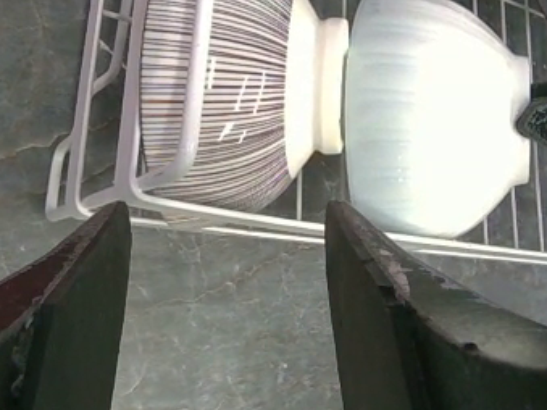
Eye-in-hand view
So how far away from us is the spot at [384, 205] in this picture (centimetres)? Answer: 24.4cm
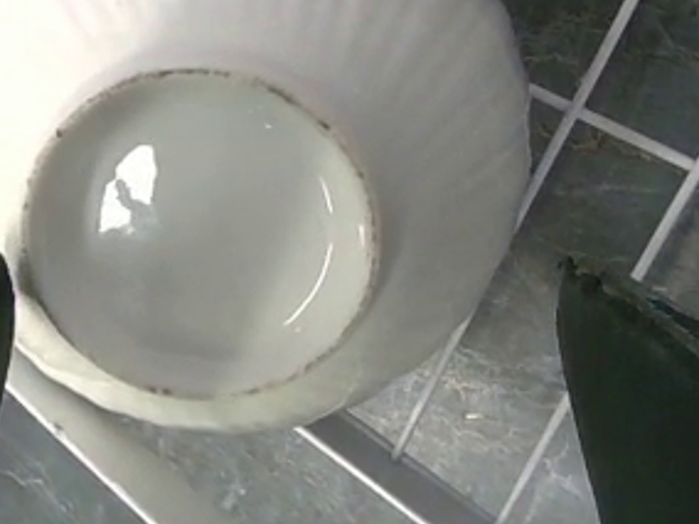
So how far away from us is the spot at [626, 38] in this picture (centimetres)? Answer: 23.0cm
